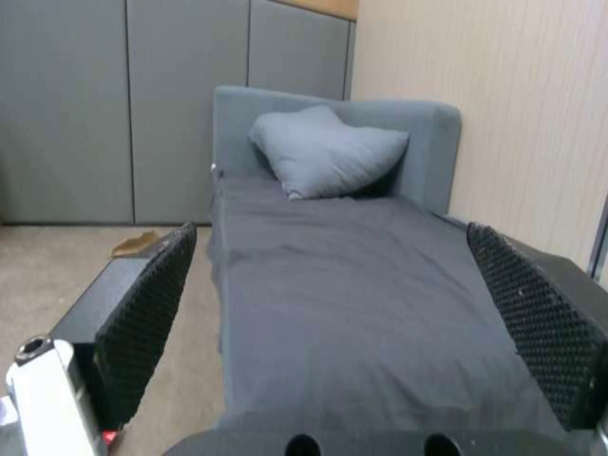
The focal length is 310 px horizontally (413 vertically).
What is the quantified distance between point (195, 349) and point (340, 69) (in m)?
1.42

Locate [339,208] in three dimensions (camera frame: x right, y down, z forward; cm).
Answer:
(10.1, -4.3, 92.9)

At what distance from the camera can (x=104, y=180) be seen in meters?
1.55

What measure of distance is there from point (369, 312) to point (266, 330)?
6.25 inches

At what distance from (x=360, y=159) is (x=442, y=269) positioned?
539 mm

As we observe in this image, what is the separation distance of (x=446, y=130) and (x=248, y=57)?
3.458 ft

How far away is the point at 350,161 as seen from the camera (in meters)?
1.09

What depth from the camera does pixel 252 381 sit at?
0.32 m

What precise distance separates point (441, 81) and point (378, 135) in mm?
278

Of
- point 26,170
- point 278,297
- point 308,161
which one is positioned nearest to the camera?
point 278,297

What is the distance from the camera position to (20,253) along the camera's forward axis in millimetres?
1196

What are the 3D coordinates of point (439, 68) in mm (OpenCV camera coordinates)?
(502, -449, 1156)

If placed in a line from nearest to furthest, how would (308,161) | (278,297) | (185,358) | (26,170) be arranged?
1. (278,297)
2. (185,358)
3. (308,161)
4. (26,170)

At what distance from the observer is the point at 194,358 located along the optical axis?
839 mm

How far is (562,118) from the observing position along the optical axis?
2.516 feet

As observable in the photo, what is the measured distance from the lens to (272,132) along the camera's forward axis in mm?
1248

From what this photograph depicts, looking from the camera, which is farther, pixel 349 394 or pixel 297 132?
pixel 297 132

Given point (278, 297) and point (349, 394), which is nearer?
point (349, 394)

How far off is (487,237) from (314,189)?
0.93m

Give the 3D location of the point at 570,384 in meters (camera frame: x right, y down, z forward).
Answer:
(0.067, 0.030, 0.078)

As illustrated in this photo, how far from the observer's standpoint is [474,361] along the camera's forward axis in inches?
16.48

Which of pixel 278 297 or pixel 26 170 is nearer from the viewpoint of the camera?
pixel 278 297

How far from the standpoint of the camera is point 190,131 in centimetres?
161.8
